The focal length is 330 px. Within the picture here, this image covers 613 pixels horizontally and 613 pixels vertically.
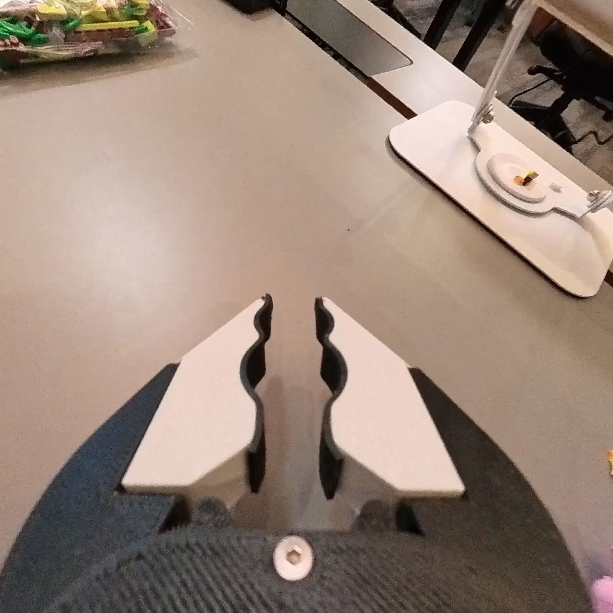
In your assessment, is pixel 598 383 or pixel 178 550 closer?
pixel 178 550

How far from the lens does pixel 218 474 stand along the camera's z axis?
63 mm

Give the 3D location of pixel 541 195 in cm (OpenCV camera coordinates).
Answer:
(21.6, -10.0, 32.1)

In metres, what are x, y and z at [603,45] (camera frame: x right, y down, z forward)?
(0.165, -0.144, 0.201)

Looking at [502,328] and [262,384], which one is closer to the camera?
[262,384]

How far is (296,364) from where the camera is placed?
17.7 cm

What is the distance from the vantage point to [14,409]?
130 millimetres

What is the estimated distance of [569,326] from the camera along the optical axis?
25.8 cm

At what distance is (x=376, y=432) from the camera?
0.07 metres

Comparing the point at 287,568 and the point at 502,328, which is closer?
the point at 287,568

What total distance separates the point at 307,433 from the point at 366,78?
38.2cm

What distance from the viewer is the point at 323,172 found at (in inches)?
10.57

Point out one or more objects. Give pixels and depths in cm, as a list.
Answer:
- bag (29, 21): 22.7 cm

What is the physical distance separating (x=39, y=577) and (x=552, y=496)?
23.1cm

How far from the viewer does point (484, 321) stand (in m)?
0.23

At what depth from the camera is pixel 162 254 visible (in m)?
0.19

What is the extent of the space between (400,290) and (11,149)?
0.25 m

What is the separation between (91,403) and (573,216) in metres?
0.42
